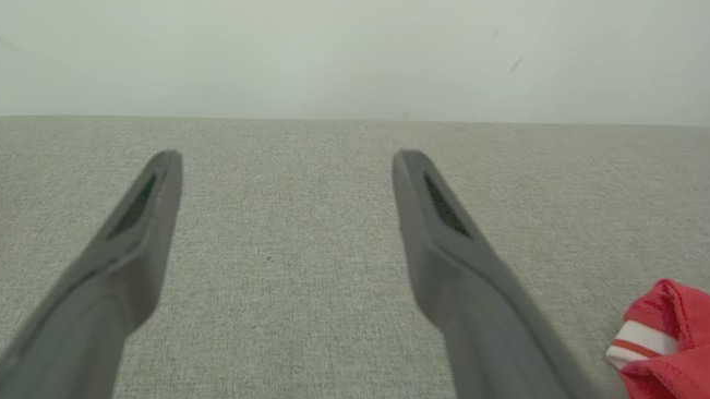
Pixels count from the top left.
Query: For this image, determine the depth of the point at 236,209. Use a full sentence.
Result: The image puts the point at 236,209 at a depth of 30.7 centimeters.
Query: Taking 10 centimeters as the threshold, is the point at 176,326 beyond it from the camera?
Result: yes
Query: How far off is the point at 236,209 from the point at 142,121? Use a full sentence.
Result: From the point at 142,121 to the point at 236,209 it is 15.4 centimeters.
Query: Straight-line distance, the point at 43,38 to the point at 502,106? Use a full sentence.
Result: In the real scene, the point at 43,38 and the point at 502,106 are separated by 51.2 centimeters, point to point.
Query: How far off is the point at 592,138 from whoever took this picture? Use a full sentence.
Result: From the look of it, the point at 592,138 is 45.5 centimeters from the camera.
